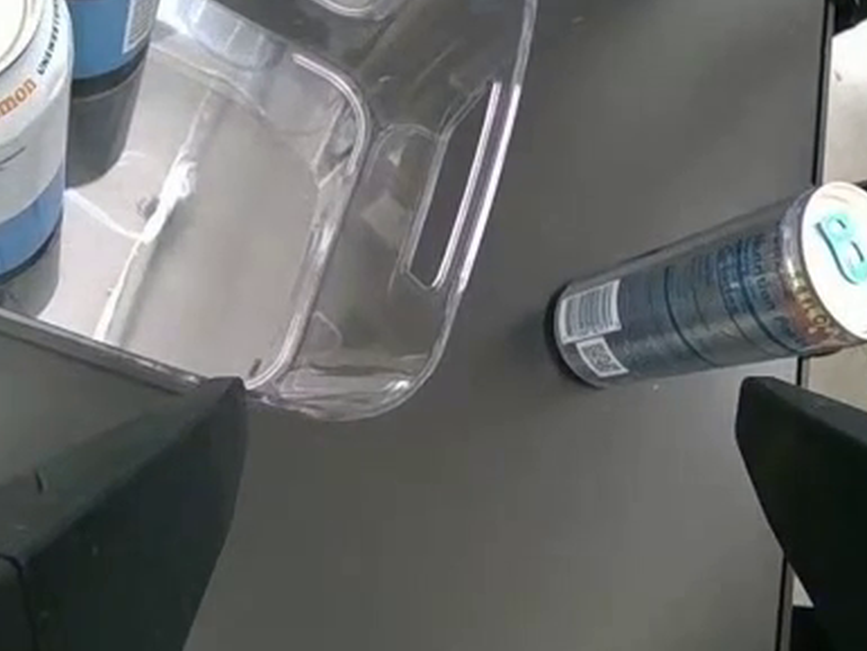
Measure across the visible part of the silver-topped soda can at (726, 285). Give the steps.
True span ≈ 4.8 cm
Edge pixels: (706, 233), (755, 361)
Apparent span = √((755 − 706)² + (361 − 233)²) = 137 px
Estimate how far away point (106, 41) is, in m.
0.223
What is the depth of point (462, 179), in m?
0.224
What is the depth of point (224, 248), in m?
0.275
